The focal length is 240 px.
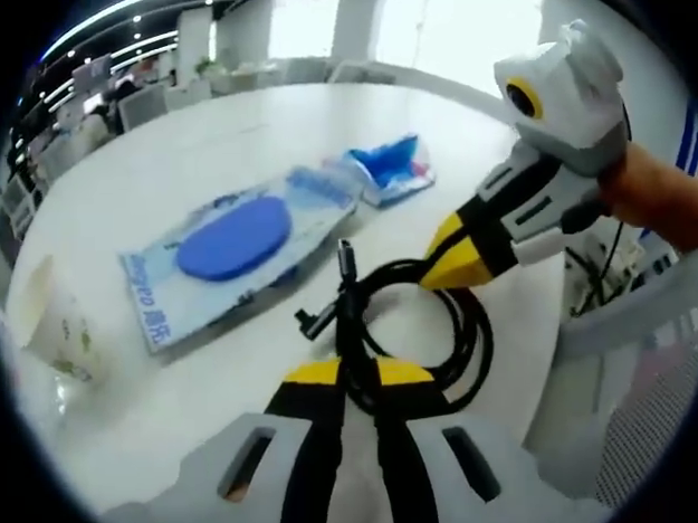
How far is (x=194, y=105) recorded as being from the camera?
639 mm

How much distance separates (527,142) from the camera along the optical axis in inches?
4.44

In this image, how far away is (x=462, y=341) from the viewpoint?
0.455 ft

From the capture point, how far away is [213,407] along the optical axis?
0.101m

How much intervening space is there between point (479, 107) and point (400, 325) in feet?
7.593

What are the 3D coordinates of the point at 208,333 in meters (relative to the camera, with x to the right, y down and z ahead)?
(-0.093, 0.047, 0.131)

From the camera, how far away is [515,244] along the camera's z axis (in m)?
0.103

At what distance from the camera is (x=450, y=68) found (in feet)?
4.998

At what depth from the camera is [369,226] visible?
219mm

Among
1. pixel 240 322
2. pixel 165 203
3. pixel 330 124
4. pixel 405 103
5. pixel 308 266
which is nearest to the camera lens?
pixel 240 322

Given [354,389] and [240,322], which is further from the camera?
[240,322]

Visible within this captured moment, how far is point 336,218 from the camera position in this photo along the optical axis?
0.628 ft

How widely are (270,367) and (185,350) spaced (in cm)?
6.1

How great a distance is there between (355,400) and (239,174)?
27.4 centimetres

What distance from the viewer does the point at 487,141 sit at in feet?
1.857

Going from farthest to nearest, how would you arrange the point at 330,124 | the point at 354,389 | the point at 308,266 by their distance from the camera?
1. the point at 330,124
2. the point at 308,266
3. the point at 354,389

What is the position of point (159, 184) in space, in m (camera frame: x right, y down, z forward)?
(-0.268, -0.105, 0.240)

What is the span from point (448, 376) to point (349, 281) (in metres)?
0.089

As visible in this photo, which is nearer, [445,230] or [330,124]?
[445,230]

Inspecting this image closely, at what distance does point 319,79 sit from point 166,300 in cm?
262.6

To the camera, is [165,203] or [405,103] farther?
[405,103]

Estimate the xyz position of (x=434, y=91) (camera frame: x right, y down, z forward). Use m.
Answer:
(0.831, -1.670, 1.772)

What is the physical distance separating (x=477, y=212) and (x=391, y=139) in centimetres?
32.6
